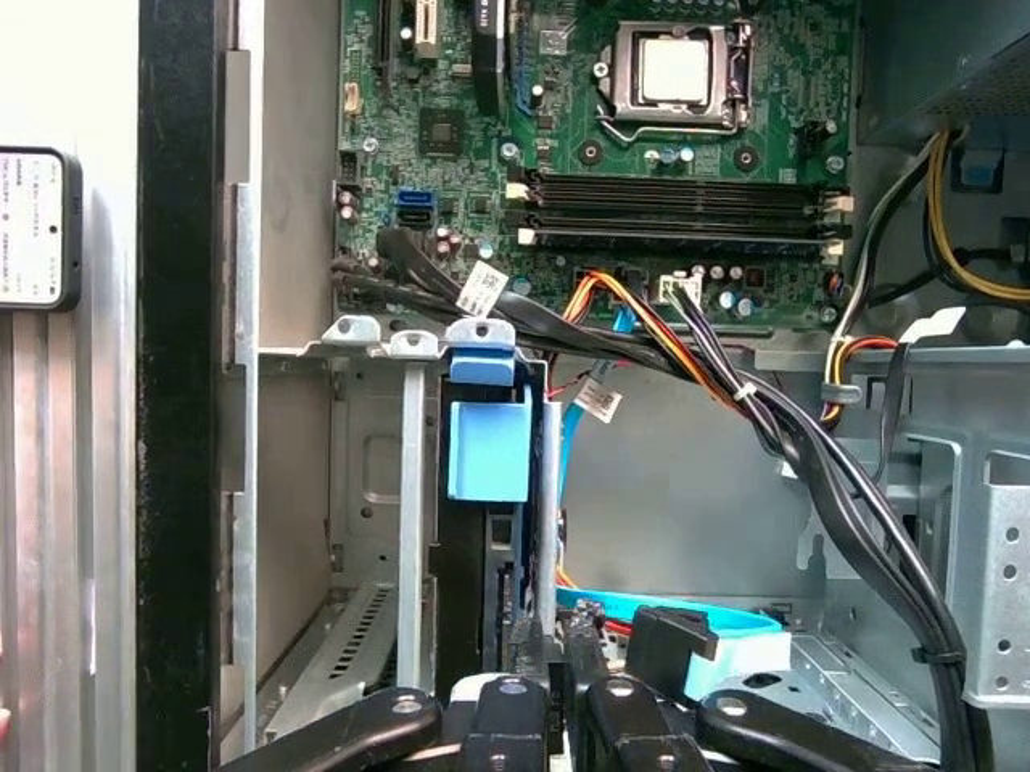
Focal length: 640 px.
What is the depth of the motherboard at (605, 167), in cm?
30.6
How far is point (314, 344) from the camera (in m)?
0.170
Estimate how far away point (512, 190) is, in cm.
28.6
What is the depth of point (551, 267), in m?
0.304
